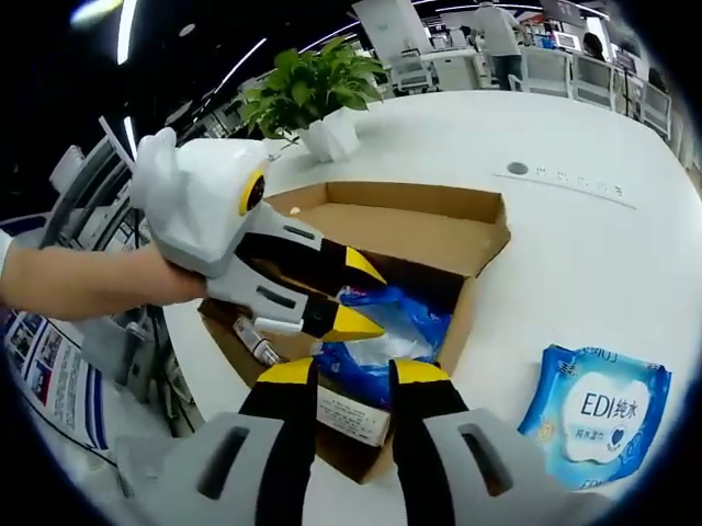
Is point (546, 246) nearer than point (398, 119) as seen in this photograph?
Yes

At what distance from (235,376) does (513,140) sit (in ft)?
2.18

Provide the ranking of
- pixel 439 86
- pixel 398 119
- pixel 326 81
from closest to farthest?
pixel 326 81
pixel 398 119
pixel 439 86

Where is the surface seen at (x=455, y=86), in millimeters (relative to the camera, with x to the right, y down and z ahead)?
(1270, -2124, 2032)

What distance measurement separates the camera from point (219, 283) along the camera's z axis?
0.12 meters

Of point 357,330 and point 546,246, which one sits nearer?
point 357,330

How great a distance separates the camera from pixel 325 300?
15.9 centimetres

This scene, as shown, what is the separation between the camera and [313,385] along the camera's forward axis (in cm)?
8.6

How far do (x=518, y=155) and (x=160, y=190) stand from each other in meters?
0.49

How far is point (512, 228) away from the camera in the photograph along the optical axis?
24.4cm

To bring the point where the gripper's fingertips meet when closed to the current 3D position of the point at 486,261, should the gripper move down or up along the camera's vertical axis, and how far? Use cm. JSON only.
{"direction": "up", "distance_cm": 5.4}

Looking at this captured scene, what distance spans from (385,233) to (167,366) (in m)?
2.26

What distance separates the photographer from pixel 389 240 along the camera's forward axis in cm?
22.0

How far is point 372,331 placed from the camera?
16.6 centimetres

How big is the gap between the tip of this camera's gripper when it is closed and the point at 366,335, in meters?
0.04

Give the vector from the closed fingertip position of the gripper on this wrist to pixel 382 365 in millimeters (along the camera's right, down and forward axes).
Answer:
(12, 28, 38)

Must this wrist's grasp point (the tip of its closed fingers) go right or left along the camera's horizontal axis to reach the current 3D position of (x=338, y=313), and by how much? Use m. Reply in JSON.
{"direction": "left", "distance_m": 0.021}

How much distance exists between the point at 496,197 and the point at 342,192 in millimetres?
249

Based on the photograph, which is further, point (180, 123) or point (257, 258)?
point (180, 123)

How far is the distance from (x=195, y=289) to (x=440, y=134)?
1.834 ft

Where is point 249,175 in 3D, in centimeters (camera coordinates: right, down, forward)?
(-5.3, -4.3, 10.5)

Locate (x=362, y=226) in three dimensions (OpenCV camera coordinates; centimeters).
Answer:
(1.2, -3.9, 27.3)

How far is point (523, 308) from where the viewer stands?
184mm

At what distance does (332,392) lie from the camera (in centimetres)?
15.6

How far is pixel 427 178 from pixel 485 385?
1.106 feet

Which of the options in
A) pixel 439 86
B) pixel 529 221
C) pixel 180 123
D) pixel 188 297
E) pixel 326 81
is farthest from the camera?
pixel 180 123

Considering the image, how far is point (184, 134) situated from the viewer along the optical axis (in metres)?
4.40
